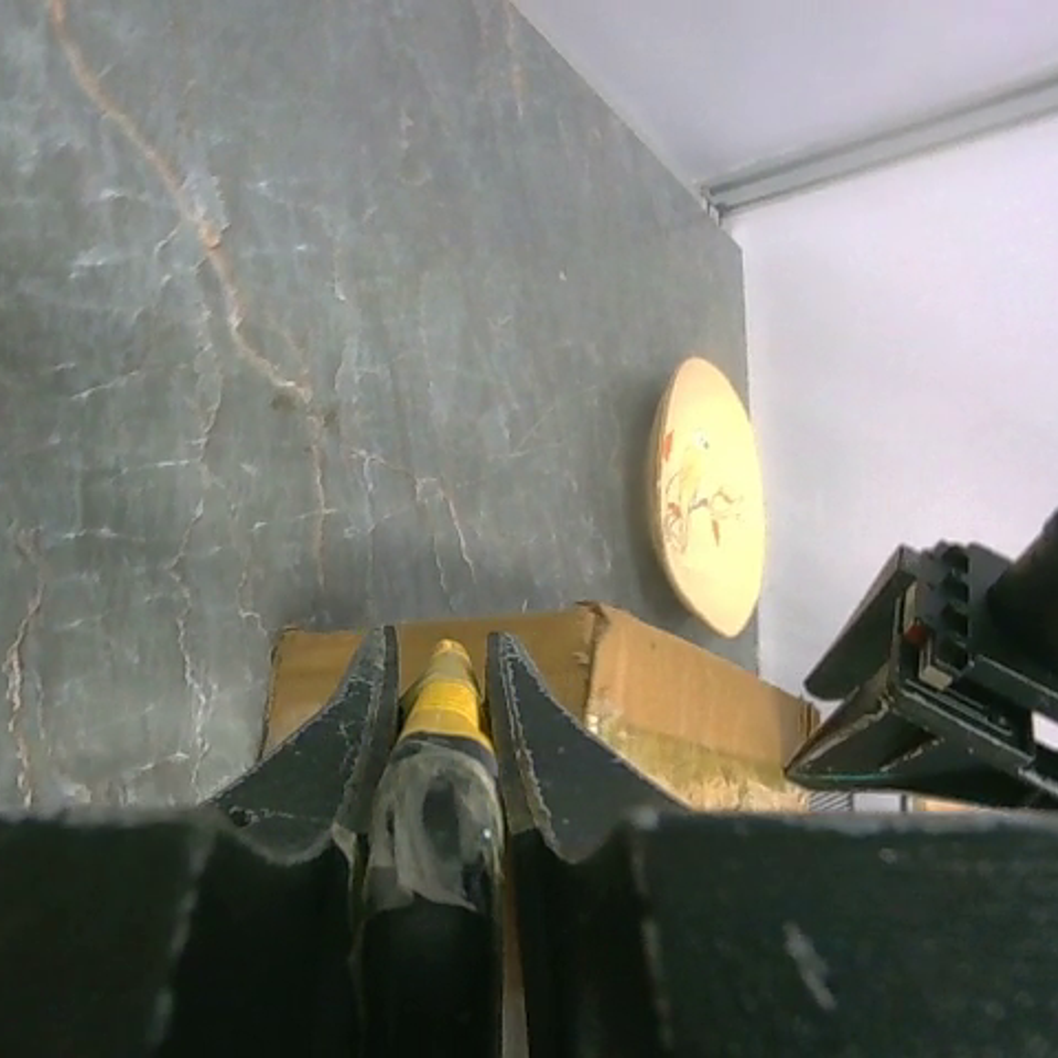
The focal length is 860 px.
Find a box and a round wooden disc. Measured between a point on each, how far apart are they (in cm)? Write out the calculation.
Box: pixel (691, 717), depth ≈ 28.3 cm
Round wooden disc: pixel (706, 472), depth ≈ 65.4 cm
Offset across the image ≈ 15.3 cm
Depth offset = 65.4 − 28.3 = 37.1 cm
Total distance = √(offset across the image² + depth offset²) = √(15.3² + 37.1²) = 40.1 cm
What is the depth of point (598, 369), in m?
0.549
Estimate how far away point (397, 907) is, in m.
0.073
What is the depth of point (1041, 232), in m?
0.674
